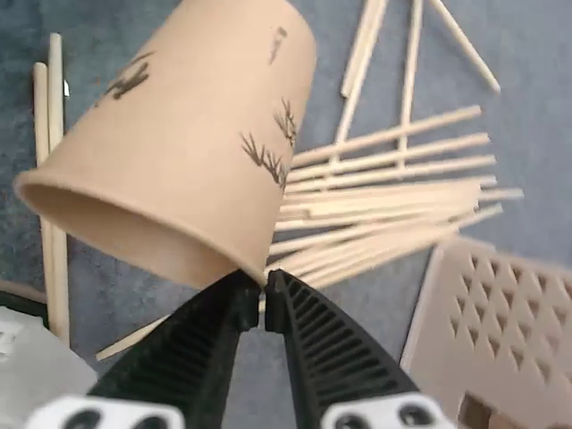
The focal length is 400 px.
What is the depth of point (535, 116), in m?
0.33
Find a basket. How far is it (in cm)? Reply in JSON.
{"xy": [500, 323], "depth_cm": 24.2}
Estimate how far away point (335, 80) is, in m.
0.24
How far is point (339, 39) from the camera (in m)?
0.24
